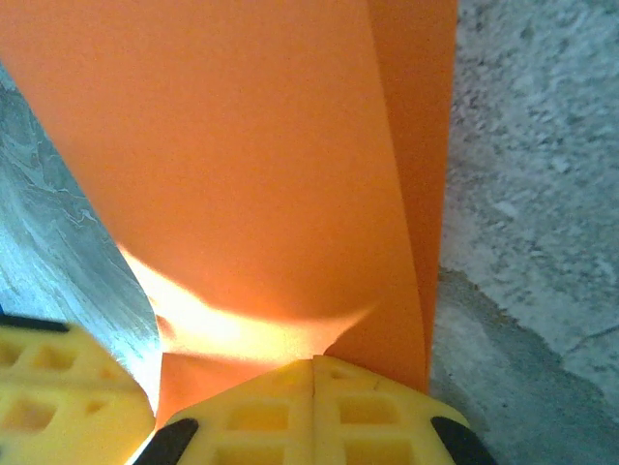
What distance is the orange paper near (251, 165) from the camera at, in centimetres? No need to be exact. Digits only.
8
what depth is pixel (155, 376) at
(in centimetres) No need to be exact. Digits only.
15
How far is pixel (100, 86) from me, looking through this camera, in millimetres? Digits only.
109
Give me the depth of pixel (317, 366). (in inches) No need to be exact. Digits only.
3
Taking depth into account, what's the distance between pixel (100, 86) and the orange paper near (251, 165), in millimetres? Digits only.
61
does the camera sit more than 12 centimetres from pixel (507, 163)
no
